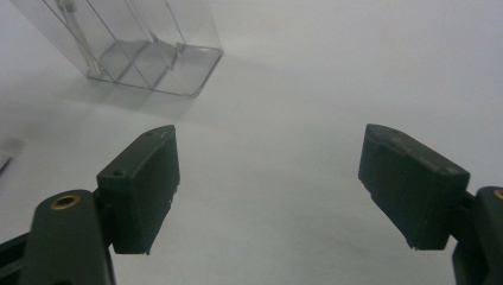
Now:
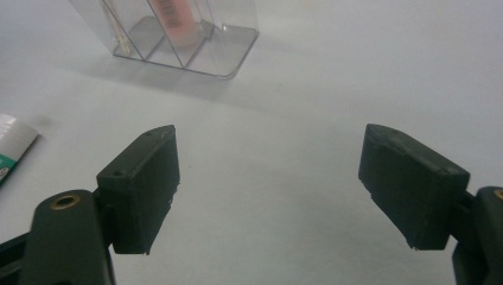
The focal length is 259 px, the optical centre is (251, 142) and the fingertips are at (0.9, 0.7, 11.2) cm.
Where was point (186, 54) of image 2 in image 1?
[154, 75]
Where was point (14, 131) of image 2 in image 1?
out of view
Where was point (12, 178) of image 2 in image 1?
out of view
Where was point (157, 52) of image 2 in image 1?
[127, 74]
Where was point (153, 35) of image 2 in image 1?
[121, 58]
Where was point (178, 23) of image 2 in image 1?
[145, 47]
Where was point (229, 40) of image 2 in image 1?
[194, 61]
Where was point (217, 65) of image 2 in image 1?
[182, 85]
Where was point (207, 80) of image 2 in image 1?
[172, 99]
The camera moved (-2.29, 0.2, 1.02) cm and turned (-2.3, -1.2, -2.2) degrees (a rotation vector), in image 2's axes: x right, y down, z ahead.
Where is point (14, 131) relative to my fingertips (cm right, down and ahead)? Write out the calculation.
Same point in image 1: out of view, so can't triangulate
Estimated depth ≈ 17.9 cm
Right of the camera = (x - centre x) × depth / focal length = (14 - 251) × 17.9 / 259 = -16.4 cm
Down from the camera = (y - centre y) × depth / focal length = (131 - 142) × 17.9 / 259 = -0.8 cm
From the fingertips = (right, down, depth) - fingertips = (-16.4, -0.8, 17.9) - (0.9, 0.7, 11.2) = (-17.3, -1.5, 6.7) cm
Between the fingers? no
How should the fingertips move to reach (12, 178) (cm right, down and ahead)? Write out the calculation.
Same point in image 1: out of view, so can't triangulate
Estimated depth ≈ 17.9 cm
Right of the camera ≈ -16.7 cm
Down from the camera ≈ 2.5 cm
From the fingertips = (right, down, depth) - fingertips = (-16.7, 2.5, 17.9) - (0.9, 0.7, 11.2) = (-17.6, 1.8, 6.7) cm
Between the fingers? no
